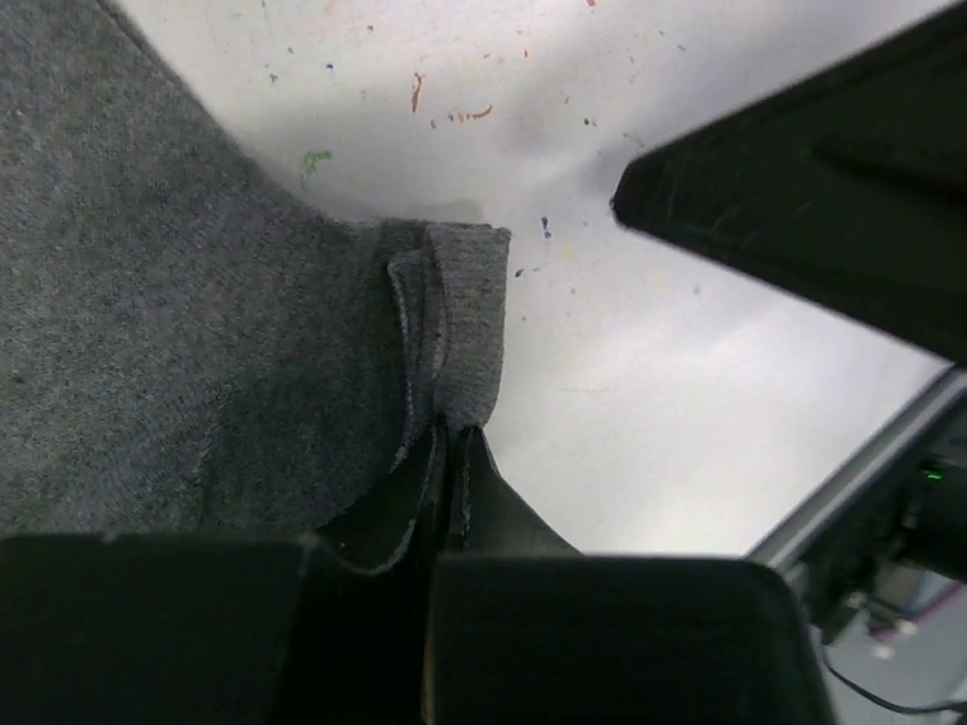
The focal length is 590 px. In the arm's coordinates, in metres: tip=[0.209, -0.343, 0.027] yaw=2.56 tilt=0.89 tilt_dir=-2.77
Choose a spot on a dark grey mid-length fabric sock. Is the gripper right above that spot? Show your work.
Dark grey mid-length fabric sock: pixel (227, 355)
Spot straight below the gripper: (428, 422)
Offset right in the image ≈ -0.051 m
Offset up in the image ≈ 0.023 m
Image right, in the arm's axes = (cos(yaw), sin(yaw)) = (cos(2.56), sin(2.56)) = (-0.836, 0.549)
Image up, in the arm's axes = (-sin(yaw), cos(yaw)) = (-0.549, -0.836)
Move = offset right × image right + offset up × image up = -0.051 × (-0.836, 0.549) + 0.023 × (-0.549, -0.836) = (0.030, -0.047) m
New position = tip + move = (0.209, -0.343) + (0.030, -0.047) = (0.239, -0.390) m
Distance to move = √(0.030² + (-0.047)²) = 0.056 m
Lined up (within 0.02 m)? 0.056 ≥ 0.02, so no
